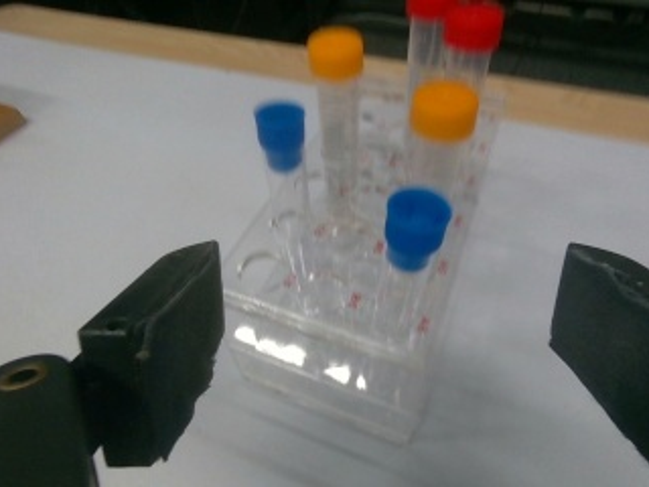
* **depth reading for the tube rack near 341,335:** 14 centimeters.
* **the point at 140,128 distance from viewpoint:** 35 centimeters.
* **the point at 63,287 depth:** 25 centimeters.
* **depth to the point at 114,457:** 7 centimeters.
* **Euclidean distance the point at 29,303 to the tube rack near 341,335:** 20 centimeters.
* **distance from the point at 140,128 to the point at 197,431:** 25 centimeters.
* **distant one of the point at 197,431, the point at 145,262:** The point at 145,262.
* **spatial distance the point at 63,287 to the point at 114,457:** 22 centimeters.
